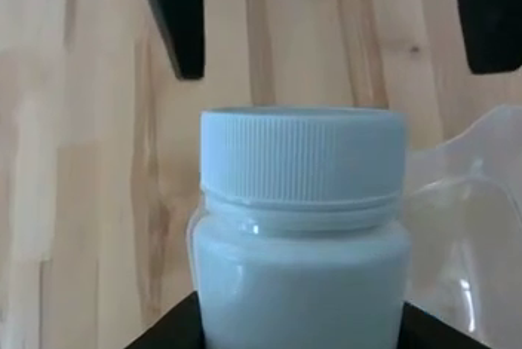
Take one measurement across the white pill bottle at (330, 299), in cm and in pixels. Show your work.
True size ~ 3.5 cm
Edges: (199, 299), (402, 299)
Apparent size = 402 - 199 = 203 px
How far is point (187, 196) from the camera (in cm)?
37.0
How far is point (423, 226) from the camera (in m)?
0.314
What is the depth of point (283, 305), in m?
0.074
